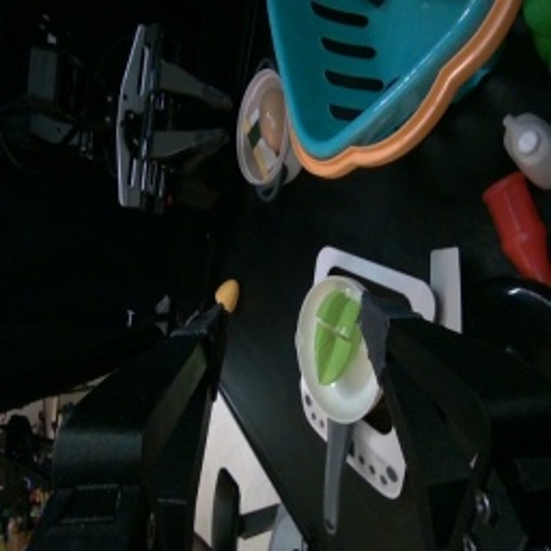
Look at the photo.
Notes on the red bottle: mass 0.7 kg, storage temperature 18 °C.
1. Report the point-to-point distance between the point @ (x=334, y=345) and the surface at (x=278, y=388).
About 8.0 in.
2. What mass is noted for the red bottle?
The noted mass of the red bottle is 0.7 kg.
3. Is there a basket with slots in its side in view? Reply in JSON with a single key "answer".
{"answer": "yes"}
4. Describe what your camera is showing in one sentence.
A black gripper is over a dark surface holding a small white pan with a green item in it, with a teal and orange basket, a pot of toy-like items, a red bottle and a white bottle around it.
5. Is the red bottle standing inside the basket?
No, it's outside it.
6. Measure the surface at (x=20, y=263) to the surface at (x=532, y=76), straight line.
About 29.1 in.
